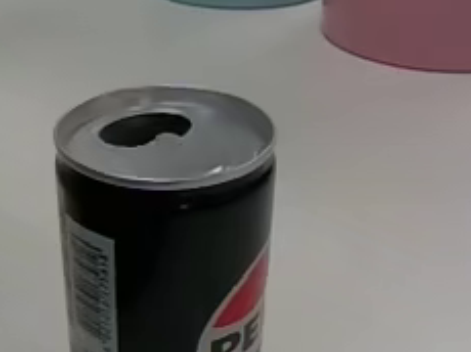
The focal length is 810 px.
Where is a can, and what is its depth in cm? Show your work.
Pixel: (168, 293)
Edge pixels: (66, 297), (265, 297)
Size in pixels = 265 - 66 = 199 px
True size: about 4.9 cm
Distance = focal length * true size / size in pixels = 810 * 4.9 / 199 = 19.9 cm
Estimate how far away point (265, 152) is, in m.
0.179
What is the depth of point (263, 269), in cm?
19.5
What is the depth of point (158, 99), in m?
0.208
